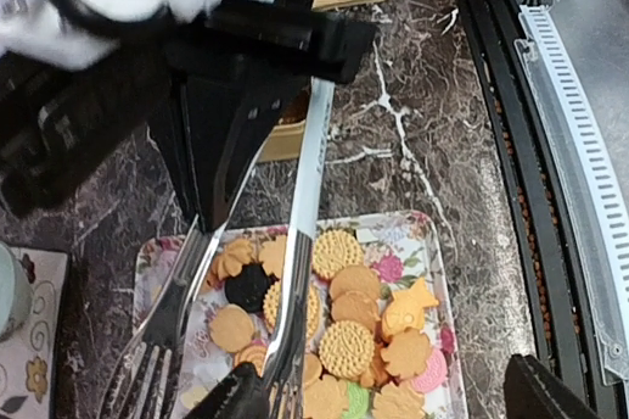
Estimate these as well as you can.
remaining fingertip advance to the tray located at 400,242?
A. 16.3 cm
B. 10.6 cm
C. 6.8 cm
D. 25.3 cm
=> D. 25.3 cm
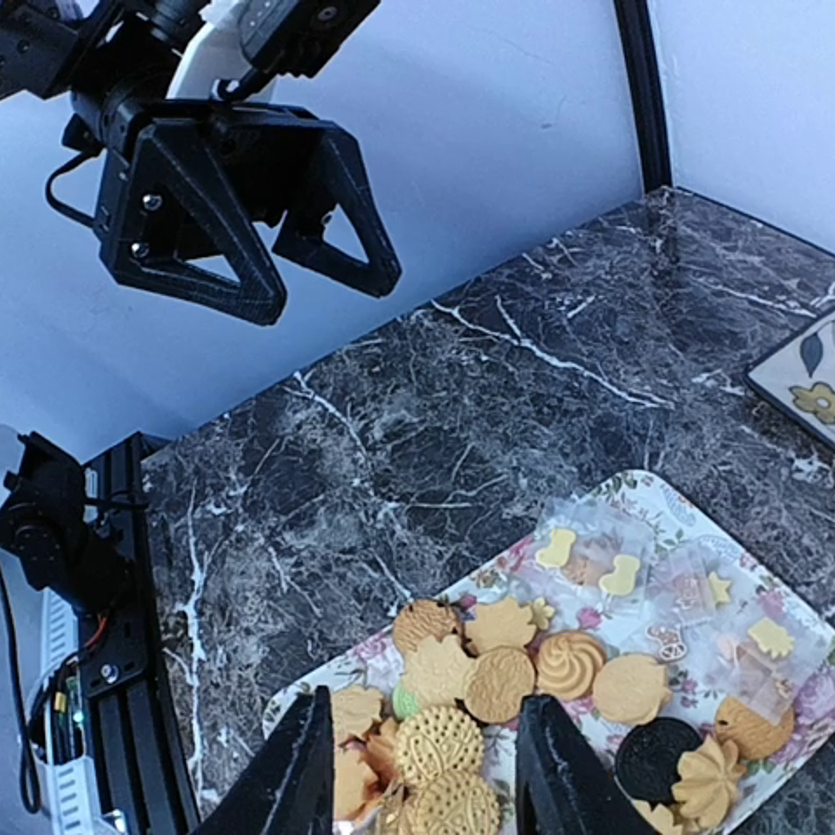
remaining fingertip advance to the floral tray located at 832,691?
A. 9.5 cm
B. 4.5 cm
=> A. 9.5 cm
